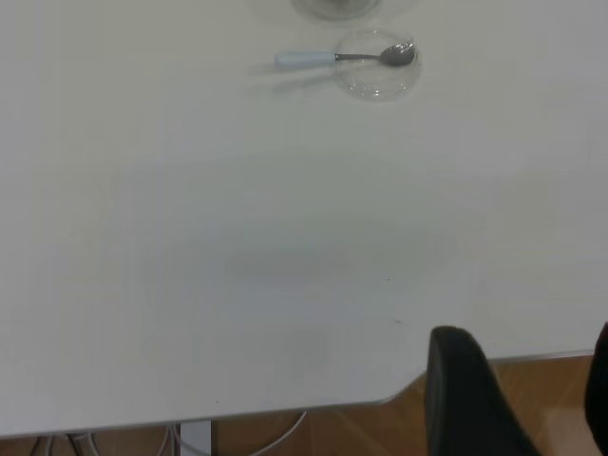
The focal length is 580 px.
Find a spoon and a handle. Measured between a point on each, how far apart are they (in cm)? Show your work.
Spoon: pixel (400, 54), depth ≈ 58.6 cm
Handle: pixel (283, 59), depth ≈ 58.3 cm
Gap in the image plane ≈ 11.7 cm
Depth gap = 58.6 − 58.3 = 0.3 cm
Distance = √(gap in the image plane² + depth gap²) = √(11.7² + 0.3²) = 11.7 cm
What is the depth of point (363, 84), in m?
0.57
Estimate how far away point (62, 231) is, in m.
0.51
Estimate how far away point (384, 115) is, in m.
0.56
